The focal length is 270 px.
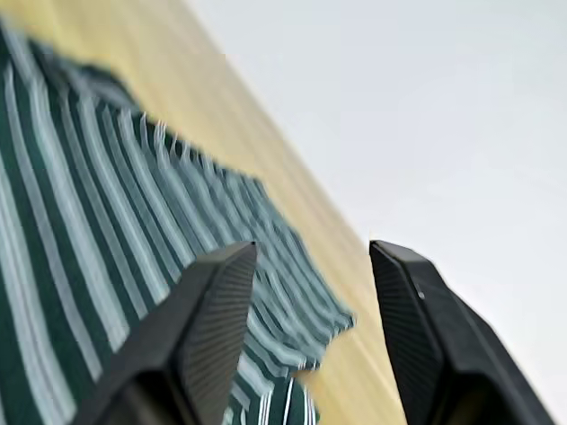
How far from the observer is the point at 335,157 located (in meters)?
0.70

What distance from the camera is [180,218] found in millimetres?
245

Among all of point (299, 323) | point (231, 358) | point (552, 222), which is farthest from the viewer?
point (552, 222)

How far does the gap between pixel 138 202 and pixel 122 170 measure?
3.1cm

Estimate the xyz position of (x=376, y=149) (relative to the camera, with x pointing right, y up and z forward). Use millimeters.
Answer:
(228, 154, 678)

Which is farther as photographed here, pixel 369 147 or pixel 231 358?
pixel 369 147

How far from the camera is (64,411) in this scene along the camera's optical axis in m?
0.12

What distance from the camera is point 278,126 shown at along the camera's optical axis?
72.5cm

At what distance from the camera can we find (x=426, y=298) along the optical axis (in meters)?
0.06

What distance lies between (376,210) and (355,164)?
0.13 metres

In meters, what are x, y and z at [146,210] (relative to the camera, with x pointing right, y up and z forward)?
(-0.109, 0.001, 0.220)

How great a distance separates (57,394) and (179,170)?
0.21m

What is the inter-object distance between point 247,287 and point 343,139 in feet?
2.17

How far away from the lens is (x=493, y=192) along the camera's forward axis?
0.60 metres

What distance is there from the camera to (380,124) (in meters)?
0.67

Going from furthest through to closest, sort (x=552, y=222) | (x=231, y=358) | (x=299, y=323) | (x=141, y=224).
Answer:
(x=552, y=222) → (x=299, y=323) → (x=141, y=224) → (x=231, y=358)

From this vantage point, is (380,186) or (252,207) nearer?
(252,207)

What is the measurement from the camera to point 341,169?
0.70 m

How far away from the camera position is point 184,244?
0.23 meters

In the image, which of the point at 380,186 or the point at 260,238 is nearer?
the point at 260,238

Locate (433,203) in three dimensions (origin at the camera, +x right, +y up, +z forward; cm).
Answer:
(35.4, 2.1, 64.4)

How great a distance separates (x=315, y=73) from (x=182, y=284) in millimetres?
726

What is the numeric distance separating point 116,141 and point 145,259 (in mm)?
114
